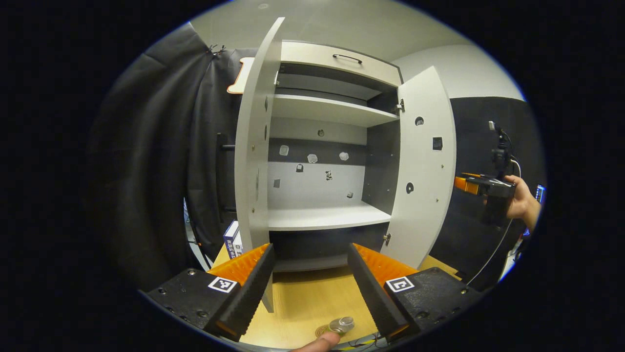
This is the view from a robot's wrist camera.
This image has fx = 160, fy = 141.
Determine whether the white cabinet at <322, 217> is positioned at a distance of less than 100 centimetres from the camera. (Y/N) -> Y
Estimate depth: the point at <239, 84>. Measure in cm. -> ~60.5 centimetres
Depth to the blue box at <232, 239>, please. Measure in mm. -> ~470 millimetres
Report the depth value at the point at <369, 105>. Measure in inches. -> ~26.9 inches
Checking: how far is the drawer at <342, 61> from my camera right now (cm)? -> ~39.6 centimetres
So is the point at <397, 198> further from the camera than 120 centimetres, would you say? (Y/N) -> N
